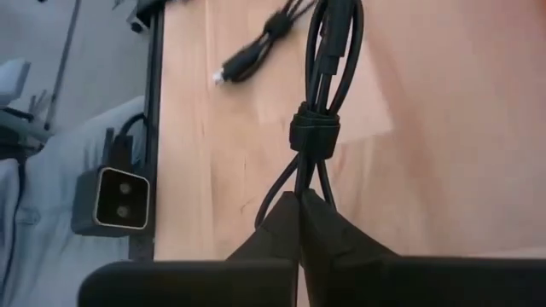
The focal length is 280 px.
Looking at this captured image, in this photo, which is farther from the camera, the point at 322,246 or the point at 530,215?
the point at 530,215

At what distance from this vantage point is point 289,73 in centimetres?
22.5

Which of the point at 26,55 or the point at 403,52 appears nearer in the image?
the point at 403,52

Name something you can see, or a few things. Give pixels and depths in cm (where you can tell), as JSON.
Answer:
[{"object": "black strap", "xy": [314, 132], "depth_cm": 10.4}, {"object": "loose black cable", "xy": [252, 52]}]

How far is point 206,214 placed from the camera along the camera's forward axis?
0.699 feet

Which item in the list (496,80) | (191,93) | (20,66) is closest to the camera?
(496,80)

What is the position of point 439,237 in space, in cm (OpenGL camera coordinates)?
(9.2, -4.5, -15.0)

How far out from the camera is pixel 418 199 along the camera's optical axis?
0.160 metres

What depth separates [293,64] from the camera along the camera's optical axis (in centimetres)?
22.7

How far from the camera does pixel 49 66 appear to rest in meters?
2.209

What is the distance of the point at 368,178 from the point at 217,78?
0.501 ft

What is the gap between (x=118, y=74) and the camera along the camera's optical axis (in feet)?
5.878

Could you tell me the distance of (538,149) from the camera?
145mm

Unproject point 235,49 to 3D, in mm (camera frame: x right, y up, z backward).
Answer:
(-33, 99, -258)

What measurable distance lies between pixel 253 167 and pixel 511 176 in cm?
15.5

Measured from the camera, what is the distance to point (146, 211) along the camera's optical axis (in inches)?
8.71

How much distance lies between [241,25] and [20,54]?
327.7cm

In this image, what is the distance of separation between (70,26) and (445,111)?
296.9 centimetres
